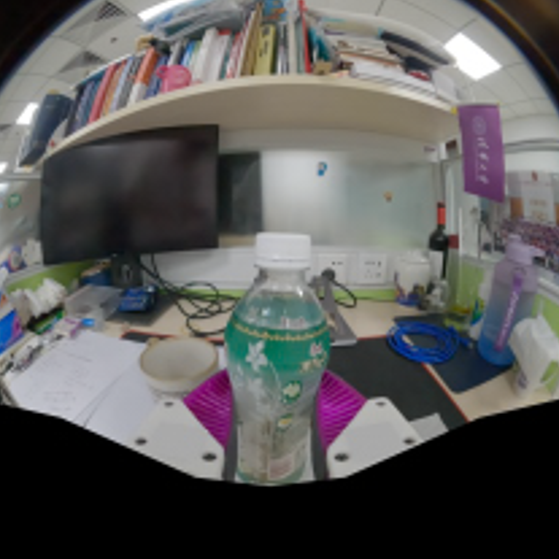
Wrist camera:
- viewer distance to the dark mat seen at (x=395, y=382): 298mm
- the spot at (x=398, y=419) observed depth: 78mm
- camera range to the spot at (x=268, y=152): 564mm
